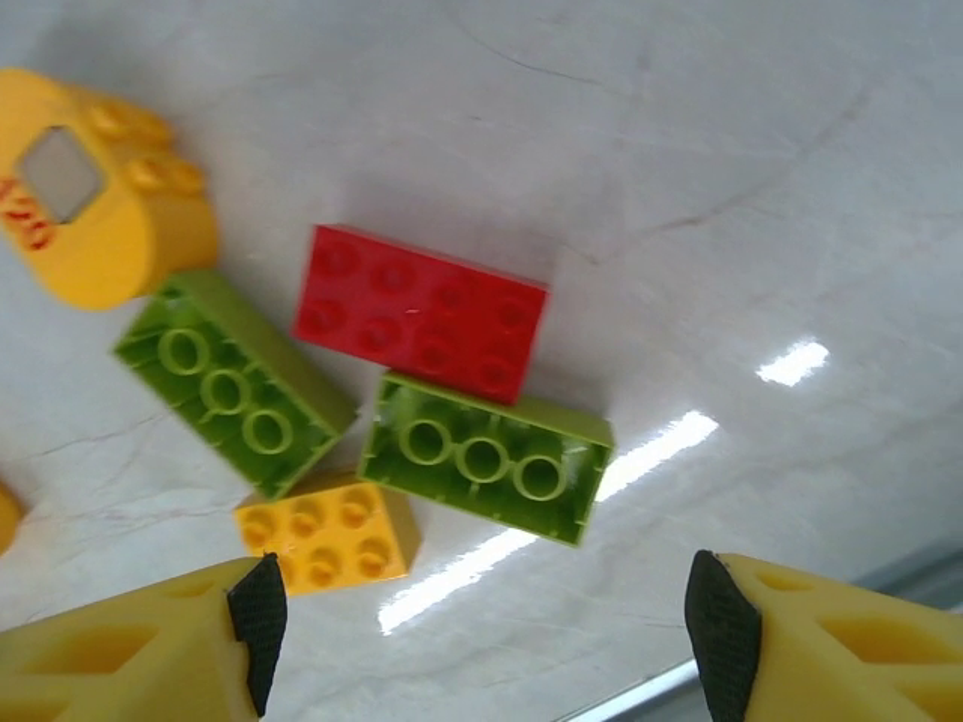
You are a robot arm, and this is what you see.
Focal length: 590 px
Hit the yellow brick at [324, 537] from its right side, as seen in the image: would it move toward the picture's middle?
no
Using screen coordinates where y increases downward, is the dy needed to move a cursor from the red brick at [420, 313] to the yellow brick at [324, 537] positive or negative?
positive
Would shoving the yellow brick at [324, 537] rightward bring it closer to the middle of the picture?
yes
